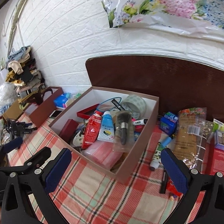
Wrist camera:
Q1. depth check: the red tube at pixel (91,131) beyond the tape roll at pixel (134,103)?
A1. No.

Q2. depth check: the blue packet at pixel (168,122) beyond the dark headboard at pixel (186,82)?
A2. Yes.

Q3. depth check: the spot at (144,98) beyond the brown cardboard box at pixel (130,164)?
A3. Yes.

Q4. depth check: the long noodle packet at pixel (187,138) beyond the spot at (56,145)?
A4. No.

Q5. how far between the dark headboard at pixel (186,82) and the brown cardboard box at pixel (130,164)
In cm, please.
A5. 27.3 cm.

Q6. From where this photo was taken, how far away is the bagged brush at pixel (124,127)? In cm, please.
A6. 28.0 cm.

